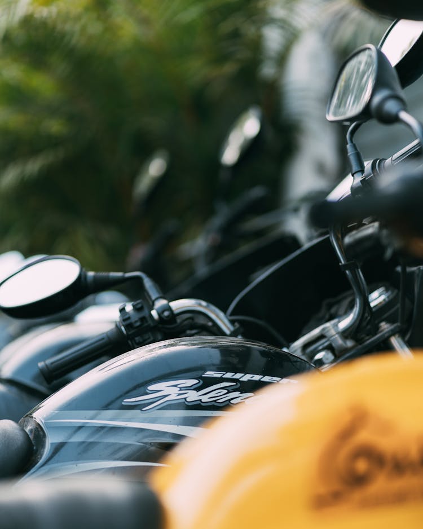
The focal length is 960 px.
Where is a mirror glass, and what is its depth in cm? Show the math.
Position in the image: (353, 87)
Edge pixels: (338, 120), (371, 49)
Size in the image = √((371 − 338)² + (120 − 49)²) = 78 px
True size ≈ 9.6 cm
Depth = focal length × true size ÷ size in the image = 960 × 9.6 ÷ 78 = 118.2 cm
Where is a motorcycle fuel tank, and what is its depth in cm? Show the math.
Position in the image: (149, 404)
Edge pixels: (36, 447), (286, 352)
Size in the image = √((286 − 36)² + (447 − 352)²) = 267 px
True size ≈ 31.5 cm
Depth = focal length × true size ÷ size in the image = 960 × 31.5 ÷ 267 = 113.3 cm
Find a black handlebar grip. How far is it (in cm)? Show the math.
Position in the image: (84, 354)
Edge pixels: (42, 372), (125, 336)
Size in the image = √((125 − 42)² + (372 − 336)²) = 90 px
True size ≈ 12.9 cm
Depth = focal length × true size ÷ size in the image = 960 × 12.9 ÷ 90 = 137.6 cm
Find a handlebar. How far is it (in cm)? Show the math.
Position in the image: (128, 336)
Edge pixels: (38, 366), (216, 307)
Size in the image = √((216 − 38)² + (366 − 307)²) = 188 px
True size ≈ 26.6 cm
Depth = focal length × true size ÷ size in the image = 960 × 26.6 ÷ 188 = 135.8 cm
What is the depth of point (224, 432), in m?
0.88
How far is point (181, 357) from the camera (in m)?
1.15
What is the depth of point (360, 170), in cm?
127.0
